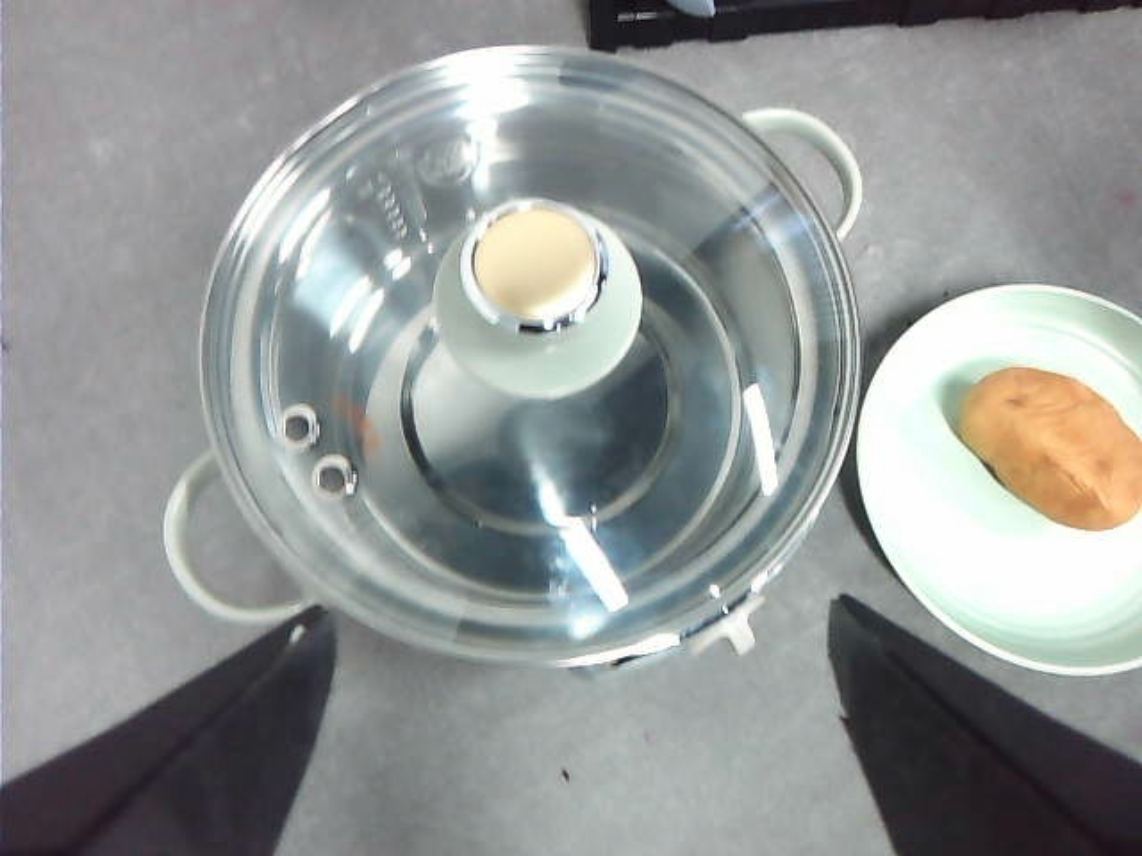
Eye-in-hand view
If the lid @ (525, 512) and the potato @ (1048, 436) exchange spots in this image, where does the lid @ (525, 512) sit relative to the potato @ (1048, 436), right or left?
right
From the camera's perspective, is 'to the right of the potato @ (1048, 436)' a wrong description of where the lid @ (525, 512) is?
yes
